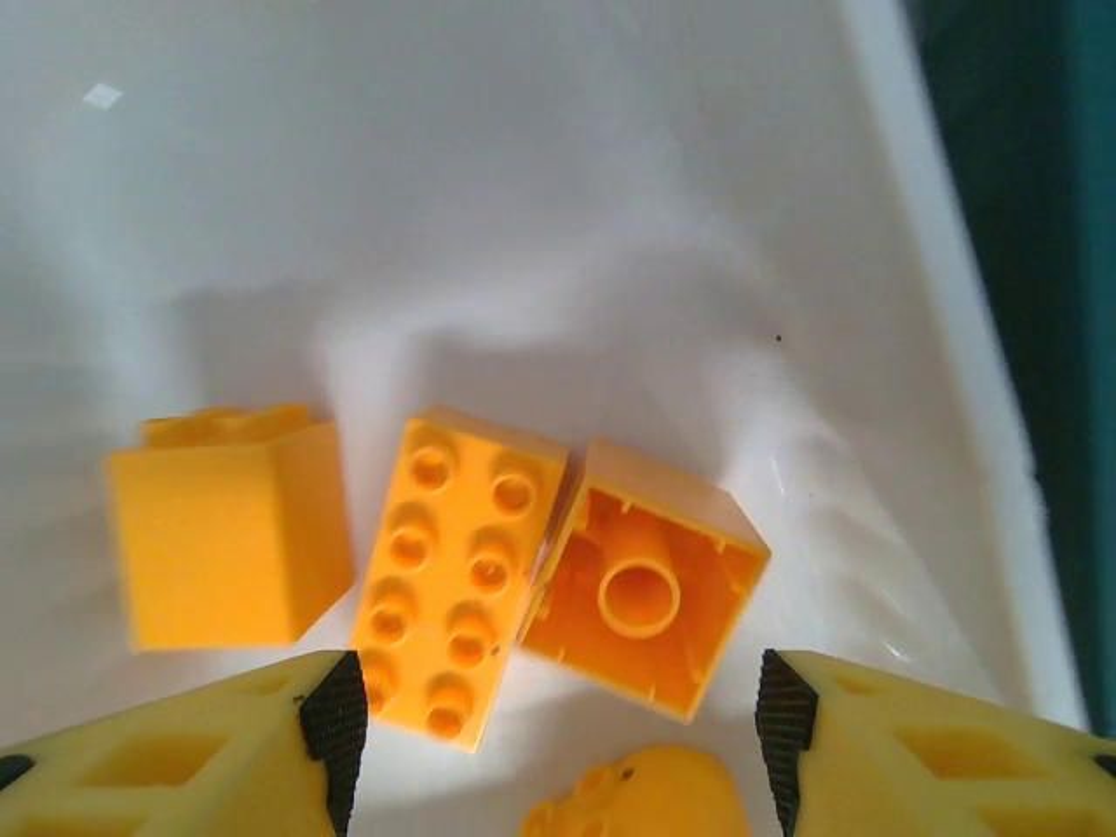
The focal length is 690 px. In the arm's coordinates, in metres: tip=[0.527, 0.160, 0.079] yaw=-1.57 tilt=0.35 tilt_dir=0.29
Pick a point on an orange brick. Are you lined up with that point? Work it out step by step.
Orange brick: pixel (656, 558)
Going straight down, the gripper lands at: (575, 619)
Error right in the image ≈ 0.013 m
Error up in the image ≈ 0.012 m
Image right, in the arm's axes = (cos(yaw), sin(yaw)) = (cos(-1.57), sin(-1.57)) = (0.001, -1.000)
Image up, in the arm's axes = (-sin(yaw), cos(yaw)) = (1.000, 0.001)
Move = error right × image right + error up × image up = 0.013 × (0.001, -1.000) + 0.012 × (1.000, 0.001) = (0.012, -0.013) m
Target = tip + move = (0.527, 0.160) + (0.012, -0.013) = (0.539, 0.147) m
Length of the move = √(0.012² + (-0.013)²) = 0.018 m
Lined up (within 0.02 m)? 0.018 < 0.02, so yes
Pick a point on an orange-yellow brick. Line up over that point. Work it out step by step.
Orange-yellow brick: pixel (231, 496)
Going straight down, the gripper lands at: (575, 619)
Error right in the image ≈ -0.061 m
Error up in the image ≈ 0.020 m
Image right, in the arm's axes = (cos(yaw), sin(yaw)) = (cos(-1.57), sin(-1.57)) = (0.001, -1.000)
Image up, in the arm's axes = (-sin(yaw), cos(yaw)) = (1.000, 0.001)
Move = error right × image right + error up × image up = -0.061 × (0.001, -1.000) + 0.020 × (1.000, 0.001) = (0.020, 0.061) m
Target = tip + move = (0.527, 0.160) + (0.020, 0.061) = (0.547, 0.221) m
Length of the move = √(0.020² + 0.061²) = 0.064 m
Lined up before the move (within 0.02 m)? 0.064 ≥ 0.02, so no
